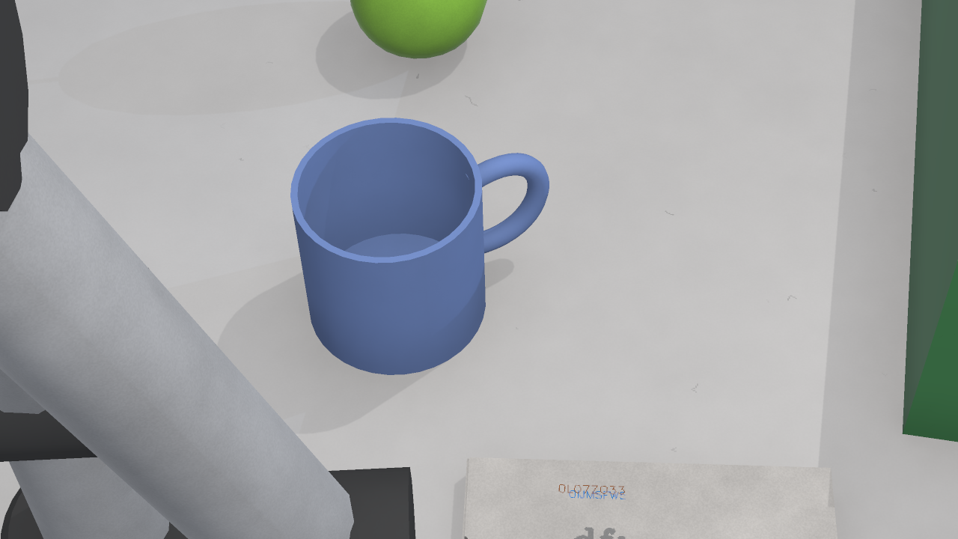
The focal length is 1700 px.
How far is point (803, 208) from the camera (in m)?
0.814
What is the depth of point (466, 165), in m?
0.735
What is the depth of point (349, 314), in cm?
73.0
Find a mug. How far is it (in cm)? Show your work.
Pixel: (399, 213)
Endpoints: (362, 370), (438, 128)
Apparent size = sqrt((438 - 362)**2 + (370 - 128)**2) = 254 px
Real size ~ 11.3 cm
Distance = focal length * real size / apparent size = 1700 * 11.3 / 254 = 75.6 cm
